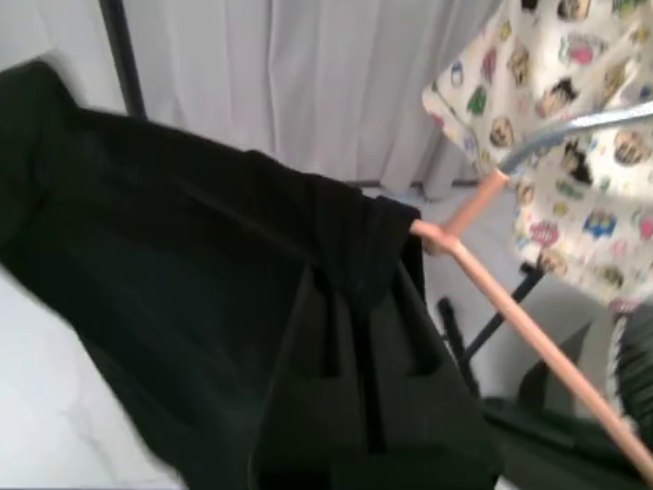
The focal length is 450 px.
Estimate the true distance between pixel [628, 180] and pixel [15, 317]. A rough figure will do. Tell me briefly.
Just about 142 centimetres.
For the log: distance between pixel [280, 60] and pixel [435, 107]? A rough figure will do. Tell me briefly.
Straight line: 65 centimetres.
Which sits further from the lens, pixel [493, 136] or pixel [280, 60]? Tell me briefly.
Pixel [280, 60] is more distant.
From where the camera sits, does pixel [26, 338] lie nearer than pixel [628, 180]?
No.
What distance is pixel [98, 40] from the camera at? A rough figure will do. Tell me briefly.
Close to 115 centimetres.
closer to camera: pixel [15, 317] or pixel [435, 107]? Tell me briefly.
The closer one is pixel [435, 107].
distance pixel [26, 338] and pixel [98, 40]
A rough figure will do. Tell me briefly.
About 81 centimetres.
